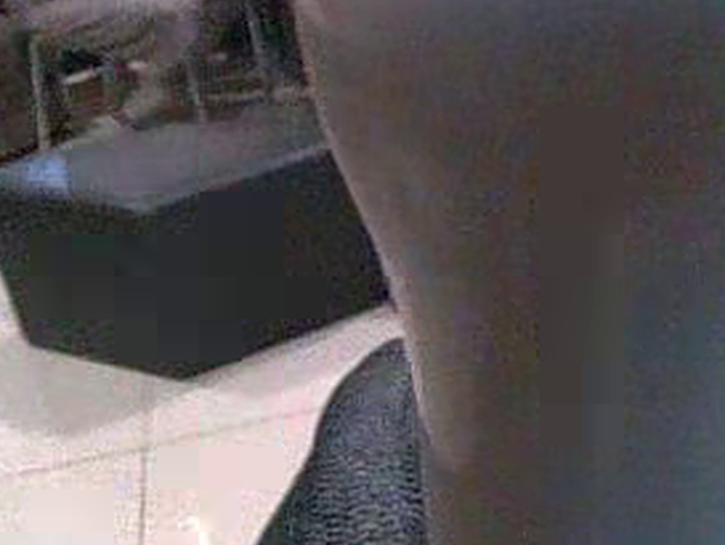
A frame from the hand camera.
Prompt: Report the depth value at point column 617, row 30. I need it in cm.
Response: 5.7 cm

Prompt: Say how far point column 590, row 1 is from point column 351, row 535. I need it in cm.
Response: 3.3 cm

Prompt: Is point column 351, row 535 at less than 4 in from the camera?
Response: yes

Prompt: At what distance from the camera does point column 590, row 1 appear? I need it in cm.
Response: 5.7 cm

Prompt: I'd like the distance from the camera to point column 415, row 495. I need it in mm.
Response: 65 mm

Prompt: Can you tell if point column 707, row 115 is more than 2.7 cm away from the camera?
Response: yes

